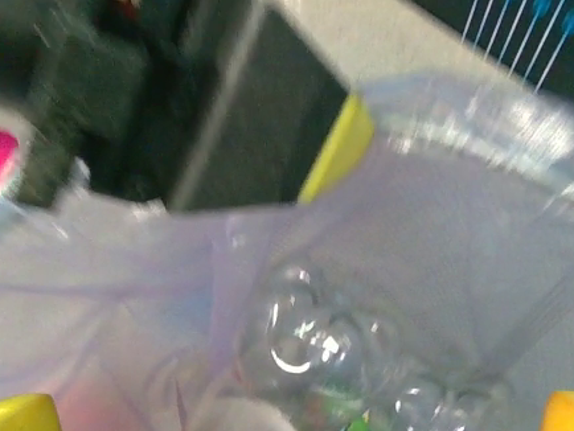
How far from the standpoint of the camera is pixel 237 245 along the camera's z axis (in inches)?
7.90

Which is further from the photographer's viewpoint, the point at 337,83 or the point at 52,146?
the point at 337,83

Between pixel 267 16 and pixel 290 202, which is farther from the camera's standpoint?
pixel 290 202

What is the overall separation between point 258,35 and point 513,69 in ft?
1.795

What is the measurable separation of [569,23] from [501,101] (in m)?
0.433

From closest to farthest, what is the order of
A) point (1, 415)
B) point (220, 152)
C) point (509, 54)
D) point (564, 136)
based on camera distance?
point (1, 415) → point (220, 152) → point (564, 136) → point (509, 54)

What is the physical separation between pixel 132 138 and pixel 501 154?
0.109m

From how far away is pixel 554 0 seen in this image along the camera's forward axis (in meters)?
0.509

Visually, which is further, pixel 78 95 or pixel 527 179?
pixel 527 179

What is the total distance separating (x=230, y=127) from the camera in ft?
0.428

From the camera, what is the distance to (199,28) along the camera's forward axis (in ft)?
0.402

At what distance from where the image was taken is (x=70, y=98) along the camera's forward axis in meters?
0.105

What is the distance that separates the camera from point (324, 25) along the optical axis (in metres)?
0.639

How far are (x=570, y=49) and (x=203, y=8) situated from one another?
517mm

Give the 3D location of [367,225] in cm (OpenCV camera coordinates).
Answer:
(3.1, 0.4, 20.2)

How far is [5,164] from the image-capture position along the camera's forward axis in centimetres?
52.8

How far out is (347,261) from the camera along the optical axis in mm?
219

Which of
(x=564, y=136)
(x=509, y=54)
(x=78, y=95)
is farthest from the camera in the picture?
(x=509, y=54)

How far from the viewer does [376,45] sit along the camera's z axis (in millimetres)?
617

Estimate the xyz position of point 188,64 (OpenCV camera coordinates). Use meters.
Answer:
(-0.024, -0.036, 0.125)

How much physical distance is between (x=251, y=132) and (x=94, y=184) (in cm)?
4.2

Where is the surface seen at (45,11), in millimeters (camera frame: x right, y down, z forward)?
(-54, -46, 117)

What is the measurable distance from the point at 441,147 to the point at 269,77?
6.7cm
